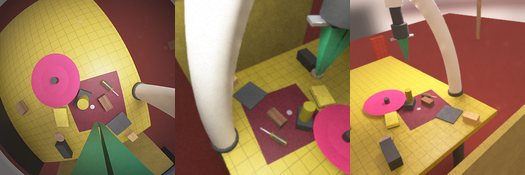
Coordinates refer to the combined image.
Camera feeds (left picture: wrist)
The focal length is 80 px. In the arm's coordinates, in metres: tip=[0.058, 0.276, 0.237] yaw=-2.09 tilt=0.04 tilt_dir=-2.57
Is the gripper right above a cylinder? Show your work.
Cylinder: at (83, 102)
Going straight down, the gripper lands at: (91, 94)
Offset right in the image ≈ -0.029 m
Offset up in the image ≈ -0.014 m
Image right, in the arm's axes = (cos(yaw), sin(yaw)) = (cos(-2.09), sin(-2.09)) = (-0.496, -0.868)
Image up, in the arm's axes = (-sin(yaw), cos(yaw)) = (0.868, -0.496)
Move = offset right × image right + offset up × image up = -0.029 × (-0.496, -0.868) + (-0.014) × (0.868, -0.496) = (0.002, 0.032) m
New position = tip + move = (0.058, 0.276) + (0.002, 0.032) = (0.060, 0.308) m
Length of the move = √(0.002² + 0.032²) = 0.032 m
Lined up (within 0.02 m)? 0.032 ≥ 0.02, so no
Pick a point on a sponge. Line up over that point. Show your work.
Sponge: at (61, 116)
Going straight down, the gripper lands at: (91, 94)
Offset right in the image ≈ -0.133 m
Offset up in the image ≈ -0.107 m
Image right, in the arm's axes = (cos(yaw), sin(yaw)) = (cos(-2.09), sin(-2.09)) = (-0.496, -0.868)
Image up, in the arm's axes = (-sin(yaw), cos(yaw)) = (0.868, -0.496)
Move = offset right × image right + offset up × image up = -0.133 × (-0.496, -0.868) + (-0.107) × (0.868, -0.496) = (-0.027, 0.169) m
New position = tip + move = (0.058, 0.276) + (-0.027, 0.169) = (0.031, 0.445) m
Length of the move = √((-0.027)² + 0.169²) = 0.171 m
Already lined up (within 0.02 m)? 0.171 ≥ 0.02, so no
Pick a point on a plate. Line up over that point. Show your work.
Plate: at (65, 84)
Going straight down, the gripper lands at: (91, 94)
Offset right in the image ≈ -0.115 m
Offset up in the image ≈ 0.037 m
Image right, in the arm's axes = (cos(yaw), sin(yaw)) = (cos(-2.09), sin(-2.09)) = (-0.496, -0.868)
Image up, in the arm's axes = (-sin(yaw), cos(yaw)) = (0.868, -0.496)
Move = offset right × image right + offset up × image up = -0.115 × (-0.496, -0.868) + 0.037 × (0.868, -0.496) = (0.089, 0.081) m
New position = tip + move = (0.058, 0.276) + (0.089, 0.081) = (0.147, 0.357) m
Length of the move = √(0.089² + 0.081²) = 0.120 m
Already lined up (within 0.02 m)? 0.120 ≥ 0.02, so no
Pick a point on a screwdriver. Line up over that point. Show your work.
Screwdriver: at (107, 86)
Going straight down, the gripper lands at: (91, 94)
Offset right in the image ≈ 0.068 m
Offset up in the image ≈ 0.030 m
Image right, in the arm's axes = (cos(yaw), sin(yaw)) = (cos(-2.09), sin(-2.09)) = (-0.496, -0.868)
Image up, in the arm's axes = (-sin(yaw), cos(yaw)) = (0.868, -0.496)
Move = offset right × image right + offset up × image up = 0.068 × (-0.496, -0.868) + 0.030 × (0.868, -0.496) = (-0.008, -0.074) m
New position = tip + move = (0.058, 0.276) + (-0.008, -0.074) = (0.050, 0.202) m
Length of the move = √((-0.008)² + (-0.074)²) = 0.074 m
Already lined up (within 0.02 m)? 0.074 ≥ 0.02, so no
